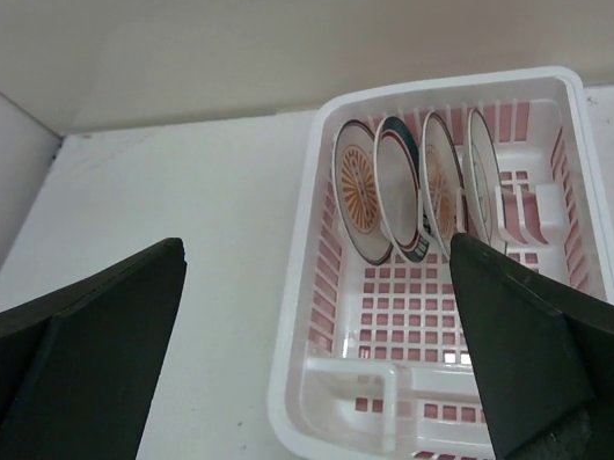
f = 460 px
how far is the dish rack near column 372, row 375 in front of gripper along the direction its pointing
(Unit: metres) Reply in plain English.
Depth-wise, along the approach, the dish rack near column 372, row 375 lies in front of the fingers by 0.063 metres.
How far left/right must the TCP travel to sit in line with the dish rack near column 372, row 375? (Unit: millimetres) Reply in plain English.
Lining my fingers up with the dish rack near column 372, row 375 takes a sideways move of 45 millimetres right.
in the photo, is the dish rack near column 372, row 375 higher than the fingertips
No.
